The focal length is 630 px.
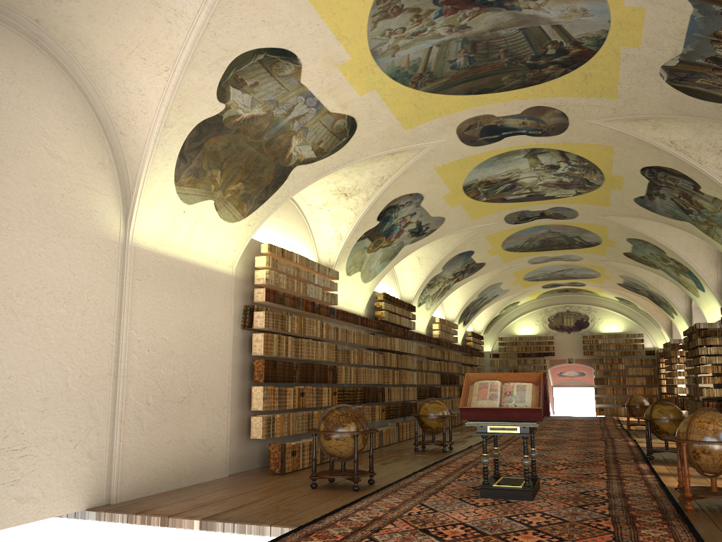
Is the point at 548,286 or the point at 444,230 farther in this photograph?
the point at 548,286

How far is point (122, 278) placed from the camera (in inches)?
396

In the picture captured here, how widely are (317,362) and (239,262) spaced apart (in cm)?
459

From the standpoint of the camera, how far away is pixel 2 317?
26.1 feet

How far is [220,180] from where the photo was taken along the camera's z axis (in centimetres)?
1152

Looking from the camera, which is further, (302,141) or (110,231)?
(302,141)

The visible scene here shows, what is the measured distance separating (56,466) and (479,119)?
10350 mm

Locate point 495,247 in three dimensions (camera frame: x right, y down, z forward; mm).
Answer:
(5367, -927, 25008)

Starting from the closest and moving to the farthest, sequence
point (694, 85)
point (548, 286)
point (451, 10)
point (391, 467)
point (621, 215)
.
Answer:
point (451, 10) < point (694, 85) < point (391, 467) < point (621, 215) < point (548, 286)

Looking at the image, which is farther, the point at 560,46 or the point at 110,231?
the point at 560,46

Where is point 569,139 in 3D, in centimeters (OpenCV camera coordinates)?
(485, -305, 1461)

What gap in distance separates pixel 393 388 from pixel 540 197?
778cm

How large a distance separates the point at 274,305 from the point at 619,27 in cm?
853

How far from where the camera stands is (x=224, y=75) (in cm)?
973

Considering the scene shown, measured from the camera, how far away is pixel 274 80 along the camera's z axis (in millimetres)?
10373

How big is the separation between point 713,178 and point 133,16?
39.4 ft

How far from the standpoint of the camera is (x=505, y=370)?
39.1m

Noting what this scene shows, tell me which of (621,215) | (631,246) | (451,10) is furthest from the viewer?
(631,246)

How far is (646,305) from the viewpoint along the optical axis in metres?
35.3

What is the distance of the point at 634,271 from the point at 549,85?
18.4m

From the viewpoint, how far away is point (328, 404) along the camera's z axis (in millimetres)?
15793

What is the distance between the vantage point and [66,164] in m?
9.13

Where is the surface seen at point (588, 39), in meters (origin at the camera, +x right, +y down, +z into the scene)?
(3.71, -3.76, 10.28)
